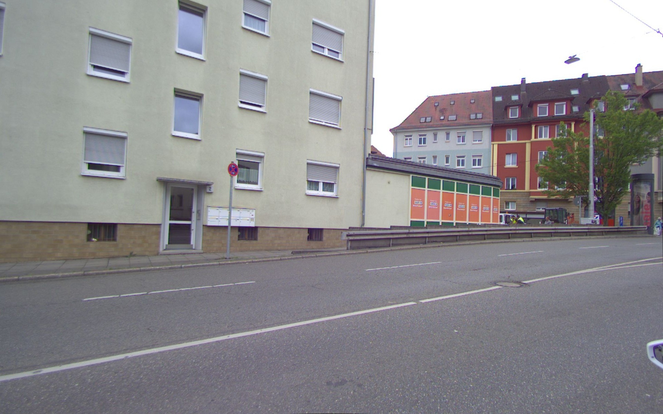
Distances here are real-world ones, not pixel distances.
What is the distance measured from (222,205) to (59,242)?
4700 millimetres

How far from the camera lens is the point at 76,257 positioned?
32.5 ft

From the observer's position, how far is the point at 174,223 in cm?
1350

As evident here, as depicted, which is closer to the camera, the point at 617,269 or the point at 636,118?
the point at 617,269

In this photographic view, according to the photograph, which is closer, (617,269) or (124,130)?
(617,269)

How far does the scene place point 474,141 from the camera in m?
49.1

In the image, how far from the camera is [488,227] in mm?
17850

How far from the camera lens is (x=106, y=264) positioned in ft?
28.6

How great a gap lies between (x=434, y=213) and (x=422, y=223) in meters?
3.37

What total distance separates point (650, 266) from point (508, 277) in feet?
15.4

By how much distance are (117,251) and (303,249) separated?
5819 mm

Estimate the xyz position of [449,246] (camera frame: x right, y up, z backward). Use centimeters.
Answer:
(473, -147, -1394)

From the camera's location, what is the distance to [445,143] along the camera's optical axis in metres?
50.6

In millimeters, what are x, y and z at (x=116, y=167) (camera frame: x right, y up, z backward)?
(-6850, 1269, -10692)

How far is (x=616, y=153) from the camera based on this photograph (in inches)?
1017

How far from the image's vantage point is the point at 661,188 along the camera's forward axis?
1599 inches

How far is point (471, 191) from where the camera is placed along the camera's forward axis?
2007 cm

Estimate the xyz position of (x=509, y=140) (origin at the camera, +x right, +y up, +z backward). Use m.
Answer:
(24.62, 9.29, -47.62)

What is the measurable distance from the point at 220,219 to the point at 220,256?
1978mm

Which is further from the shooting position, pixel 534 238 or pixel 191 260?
pixel 534 238

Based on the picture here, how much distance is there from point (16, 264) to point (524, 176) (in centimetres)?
5153

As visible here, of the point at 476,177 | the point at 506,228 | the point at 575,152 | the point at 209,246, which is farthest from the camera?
the point at 575,152

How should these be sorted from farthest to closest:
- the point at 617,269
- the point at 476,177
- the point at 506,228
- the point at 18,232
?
the point at 476,177 → the point at 506,228 → the point at 18,232 → the point at 617,269
